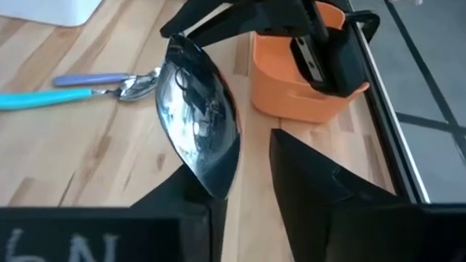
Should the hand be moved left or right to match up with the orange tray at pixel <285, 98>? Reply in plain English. With the gripper as reference, the orange tray at pixel <285, 98> sits to the right.
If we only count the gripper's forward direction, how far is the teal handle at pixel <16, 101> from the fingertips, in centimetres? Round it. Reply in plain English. Projected onto the approach axis, the distance from the fingertips to the teal handle at pixel <16, 101> comes to 22cm.
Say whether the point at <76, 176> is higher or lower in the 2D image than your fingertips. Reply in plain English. In the 2D image, the point at <76, 176> appears lower than the fingertips.
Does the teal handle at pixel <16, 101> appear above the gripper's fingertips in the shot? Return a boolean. True.
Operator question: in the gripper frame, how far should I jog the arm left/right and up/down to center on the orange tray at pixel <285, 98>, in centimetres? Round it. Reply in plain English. To center the orange tray at pixel <285, 98> on the tool axis, the gripper moves 6cm right and 8cm down.
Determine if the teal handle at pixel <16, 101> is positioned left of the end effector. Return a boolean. true
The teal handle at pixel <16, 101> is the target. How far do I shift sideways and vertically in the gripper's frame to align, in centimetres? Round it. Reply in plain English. To center the teal handle at pixel <16, 101> on the tool axis, the gripper moves 25cm left and 7cm down.
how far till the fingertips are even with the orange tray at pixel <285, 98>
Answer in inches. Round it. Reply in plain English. The forward distance from the fingertips along the gripper's axis to the orange tray at pixel <285, 98> is 10in.
